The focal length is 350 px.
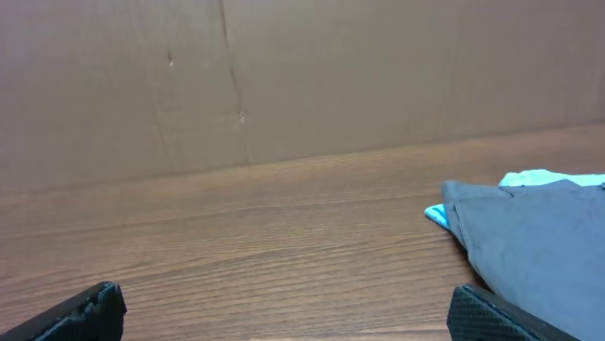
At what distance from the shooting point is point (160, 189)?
0.597 m

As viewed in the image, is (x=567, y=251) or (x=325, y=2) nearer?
(x=567, y=251)

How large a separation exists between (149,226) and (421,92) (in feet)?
1.563

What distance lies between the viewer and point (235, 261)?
15.75 inches

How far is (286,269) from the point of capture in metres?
0.379

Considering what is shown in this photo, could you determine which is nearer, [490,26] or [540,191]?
[540,191]

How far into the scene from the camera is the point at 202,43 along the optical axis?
0.553 meters

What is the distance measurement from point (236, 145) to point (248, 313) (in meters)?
0.356

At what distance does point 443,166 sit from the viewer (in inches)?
21.48

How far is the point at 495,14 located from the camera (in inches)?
21.42

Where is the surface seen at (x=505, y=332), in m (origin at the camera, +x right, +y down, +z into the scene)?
(0.042, 0.034, 0.074)

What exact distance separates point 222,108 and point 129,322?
1.210 feet

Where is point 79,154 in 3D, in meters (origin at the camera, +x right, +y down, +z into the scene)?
(-0.417, -0.030, 0.633)

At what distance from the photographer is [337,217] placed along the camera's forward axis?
456 millimetres

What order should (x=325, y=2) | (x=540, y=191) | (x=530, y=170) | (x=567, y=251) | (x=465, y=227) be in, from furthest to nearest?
(x=325, y=2), (x=530, y=170), (x=540, y=191), (x=465, y=227), (x=567, y=251)

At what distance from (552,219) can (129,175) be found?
64.7 cm

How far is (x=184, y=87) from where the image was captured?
1.909ft

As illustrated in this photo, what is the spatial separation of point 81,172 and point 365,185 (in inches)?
20.89

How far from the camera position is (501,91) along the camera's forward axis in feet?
1.943

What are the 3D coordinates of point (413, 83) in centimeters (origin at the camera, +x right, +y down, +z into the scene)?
(18.2, -14.2, 58.6)

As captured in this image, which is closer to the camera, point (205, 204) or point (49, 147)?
point (205, 204)

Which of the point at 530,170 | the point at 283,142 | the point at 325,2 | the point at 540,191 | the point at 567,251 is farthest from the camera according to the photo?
the point at 283,142

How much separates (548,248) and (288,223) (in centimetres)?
27.3
